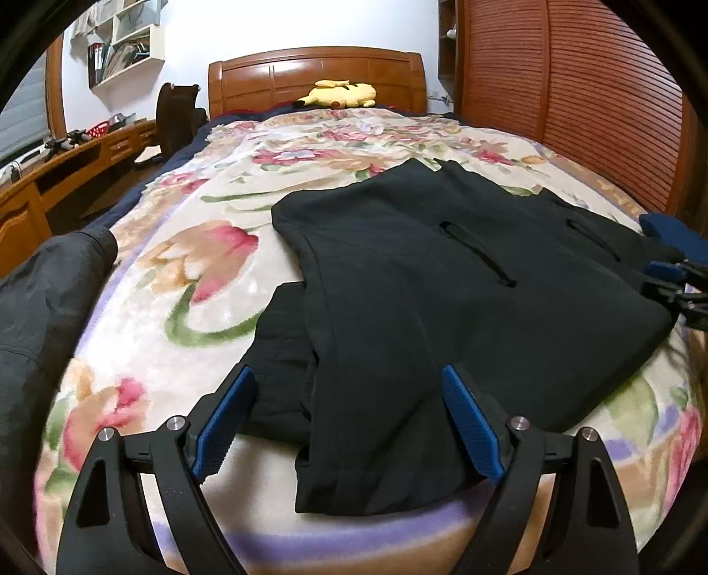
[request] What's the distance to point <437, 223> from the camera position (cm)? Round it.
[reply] 24 cm.
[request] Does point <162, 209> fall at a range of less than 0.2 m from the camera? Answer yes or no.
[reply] No.
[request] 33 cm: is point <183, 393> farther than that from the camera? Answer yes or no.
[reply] No.
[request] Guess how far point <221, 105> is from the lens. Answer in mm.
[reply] 1305 mm.
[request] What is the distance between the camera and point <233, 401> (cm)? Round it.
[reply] 9 cm.
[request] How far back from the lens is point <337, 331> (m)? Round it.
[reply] 0.12 m.
